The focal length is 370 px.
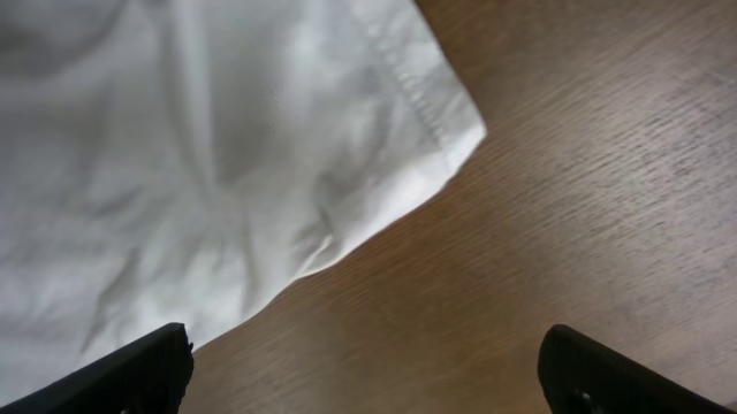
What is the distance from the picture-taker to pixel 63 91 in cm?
15.0

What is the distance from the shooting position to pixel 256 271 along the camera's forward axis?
17.2 centimetres

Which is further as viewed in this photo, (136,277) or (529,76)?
(136,277)

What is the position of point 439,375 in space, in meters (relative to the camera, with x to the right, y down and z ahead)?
(0.043, 0.099, 0.216)

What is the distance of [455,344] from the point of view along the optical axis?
0.206 meters

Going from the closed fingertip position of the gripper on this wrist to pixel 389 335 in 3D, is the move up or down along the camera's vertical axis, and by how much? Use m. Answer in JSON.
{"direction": "down", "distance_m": 0.036}

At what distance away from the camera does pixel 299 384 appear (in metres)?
0.223

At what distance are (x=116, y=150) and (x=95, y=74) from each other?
31mm

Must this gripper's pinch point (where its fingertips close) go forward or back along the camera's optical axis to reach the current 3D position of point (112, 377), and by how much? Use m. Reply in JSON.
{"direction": "back", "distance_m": 0.028}

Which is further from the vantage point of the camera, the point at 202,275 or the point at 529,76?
the point at 202,275

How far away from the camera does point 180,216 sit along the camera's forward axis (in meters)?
0.168

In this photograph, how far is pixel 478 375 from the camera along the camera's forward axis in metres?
0.215

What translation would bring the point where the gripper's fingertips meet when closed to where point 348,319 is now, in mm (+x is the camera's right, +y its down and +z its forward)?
(-9, 26, 106)

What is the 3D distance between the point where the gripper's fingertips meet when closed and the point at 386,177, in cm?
8.2

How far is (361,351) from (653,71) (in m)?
0.190

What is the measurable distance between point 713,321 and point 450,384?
14.2 cm

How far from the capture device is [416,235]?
179 mm

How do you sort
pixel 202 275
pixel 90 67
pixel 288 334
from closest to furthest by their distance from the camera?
1. pixel 90 67
2. pixel 202 275
3. pixel 288 334

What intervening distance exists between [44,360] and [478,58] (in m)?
0.278

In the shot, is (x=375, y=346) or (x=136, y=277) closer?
(x=136, y=277)

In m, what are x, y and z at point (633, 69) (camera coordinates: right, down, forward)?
(0.106, -0.054, 0.146)

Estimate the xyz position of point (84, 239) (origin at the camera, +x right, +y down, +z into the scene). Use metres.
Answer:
(-0.134, 0.016, 0.177)

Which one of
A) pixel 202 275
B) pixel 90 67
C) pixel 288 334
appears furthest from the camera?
pixel 288 334

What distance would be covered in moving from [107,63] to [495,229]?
178mm

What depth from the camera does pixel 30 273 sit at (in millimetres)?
186

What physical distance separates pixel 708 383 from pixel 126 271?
0.321 meters

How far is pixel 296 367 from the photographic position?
21.7 centimetres
